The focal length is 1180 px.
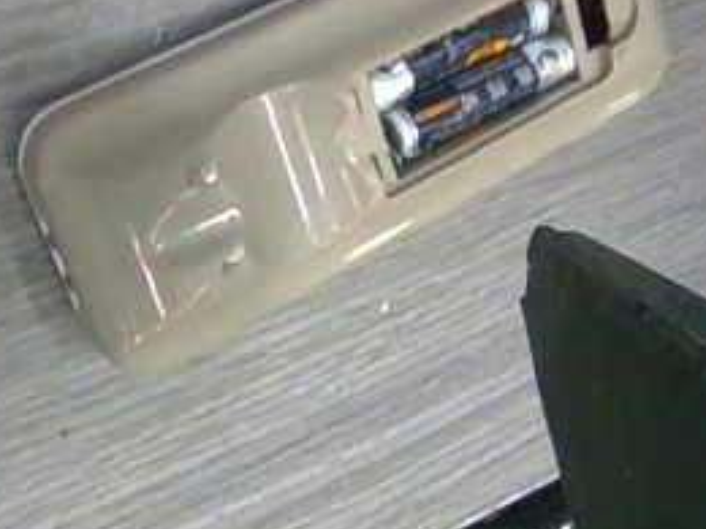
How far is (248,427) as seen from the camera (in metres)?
0.235

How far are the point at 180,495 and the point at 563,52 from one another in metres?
0.112

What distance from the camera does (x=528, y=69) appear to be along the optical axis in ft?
0.733

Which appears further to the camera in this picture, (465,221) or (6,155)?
(465,221)

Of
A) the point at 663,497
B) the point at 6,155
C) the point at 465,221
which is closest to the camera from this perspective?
the point at 663,497

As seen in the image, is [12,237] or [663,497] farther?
[12,237]

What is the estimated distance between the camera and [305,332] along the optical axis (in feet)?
0.776

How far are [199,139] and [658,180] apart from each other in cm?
12.9

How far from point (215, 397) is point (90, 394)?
0.085 feet

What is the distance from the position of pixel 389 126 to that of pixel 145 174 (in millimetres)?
47

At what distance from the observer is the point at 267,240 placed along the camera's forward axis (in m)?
0.198

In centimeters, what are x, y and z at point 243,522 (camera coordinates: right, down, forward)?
(-2.3, 5.1, 24.0)

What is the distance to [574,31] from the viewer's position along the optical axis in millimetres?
226

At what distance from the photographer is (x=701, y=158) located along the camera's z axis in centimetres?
28.5

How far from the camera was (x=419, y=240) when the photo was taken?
0.807 ft

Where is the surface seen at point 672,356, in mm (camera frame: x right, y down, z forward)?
(28, 8, 110)

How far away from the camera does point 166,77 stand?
0.190 meters

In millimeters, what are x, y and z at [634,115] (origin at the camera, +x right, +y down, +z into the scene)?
(62, -34, 270)

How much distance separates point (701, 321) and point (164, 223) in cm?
9.9

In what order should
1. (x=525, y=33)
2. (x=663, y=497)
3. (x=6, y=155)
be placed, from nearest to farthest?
1. (x=663, y=497)
2. (x=6, y=155)
3. (x=525, y=33)

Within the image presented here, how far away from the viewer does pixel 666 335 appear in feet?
0.366

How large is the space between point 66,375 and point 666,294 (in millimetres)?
123

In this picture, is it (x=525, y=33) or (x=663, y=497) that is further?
(x=525, y=33)
